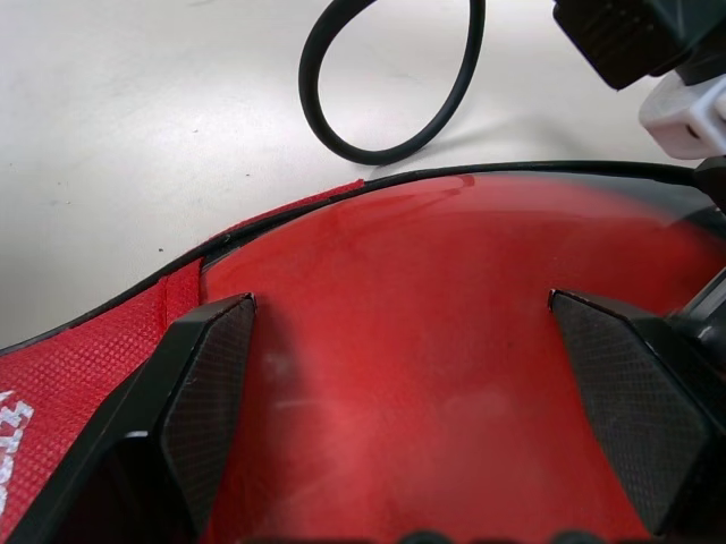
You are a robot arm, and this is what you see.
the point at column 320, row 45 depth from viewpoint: 0.11 m.
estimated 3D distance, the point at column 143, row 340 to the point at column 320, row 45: 0.08 m.
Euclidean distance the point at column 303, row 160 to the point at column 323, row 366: 0.08 m.
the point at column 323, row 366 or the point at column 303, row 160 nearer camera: The point at column 323, row 366.
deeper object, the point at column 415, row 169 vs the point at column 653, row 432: The point at column 415, row 169.
